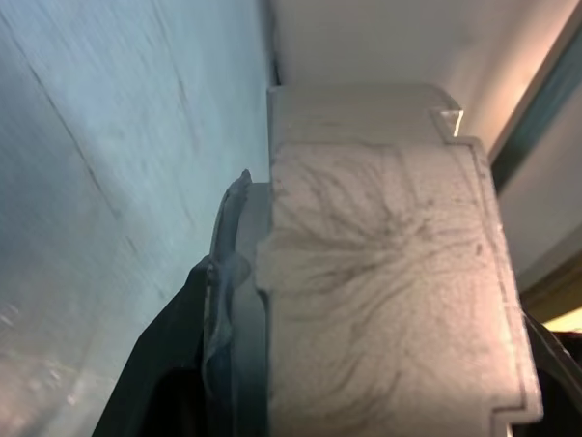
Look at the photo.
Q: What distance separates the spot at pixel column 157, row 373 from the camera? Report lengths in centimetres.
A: 6.1 cm
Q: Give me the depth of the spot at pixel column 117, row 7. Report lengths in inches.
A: 5.4 in
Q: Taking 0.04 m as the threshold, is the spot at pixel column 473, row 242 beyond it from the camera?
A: yes
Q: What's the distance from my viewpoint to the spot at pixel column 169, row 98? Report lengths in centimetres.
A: 18.3 cm
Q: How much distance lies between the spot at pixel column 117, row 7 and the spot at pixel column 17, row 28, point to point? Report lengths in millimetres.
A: 53 mm
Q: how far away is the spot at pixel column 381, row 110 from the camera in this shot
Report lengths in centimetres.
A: 7.2 cm
